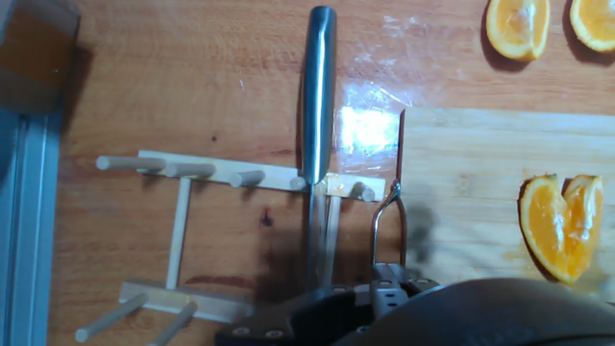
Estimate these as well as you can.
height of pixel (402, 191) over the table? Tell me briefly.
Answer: Its height is 1.7 cm.
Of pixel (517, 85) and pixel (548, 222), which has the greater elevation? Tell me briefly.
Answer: It's pixel (548, 222).
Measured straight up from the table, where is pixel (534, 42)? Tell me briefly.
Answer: Its height is 3.7 cm.
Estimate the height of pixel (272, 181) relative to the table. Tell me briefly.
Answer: Its height is 1.7 cm.
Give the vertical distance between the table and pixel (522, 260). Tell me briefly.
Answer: It's 1.7 cm up.
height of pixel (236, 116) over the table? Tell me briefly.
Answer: It's 0.0 cm up.
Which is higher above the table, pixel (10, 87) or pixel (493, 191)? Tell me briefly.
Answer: Pixel (10, 87) is higher.
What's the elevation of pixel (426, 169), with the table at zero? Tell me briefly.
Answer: Its height is 1.7 cm.
